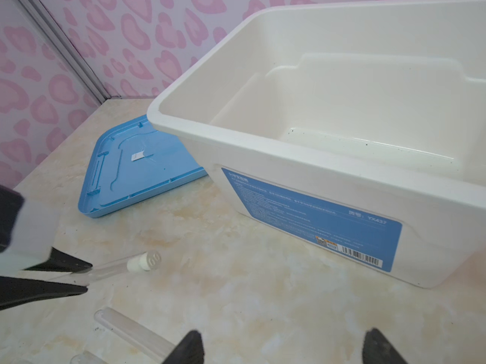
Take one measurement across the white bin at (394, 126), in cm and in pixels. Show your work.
Physical size ≈ 27.6 cm
Opposite edges: (387, 1), (402, 279)
Apparent size = √((402 - 387)² + (279 - 1)²) = 278 px
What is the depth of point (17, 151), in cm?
61.6
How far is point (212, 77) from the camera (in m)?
0.30
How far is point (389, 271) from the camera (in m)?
0.26
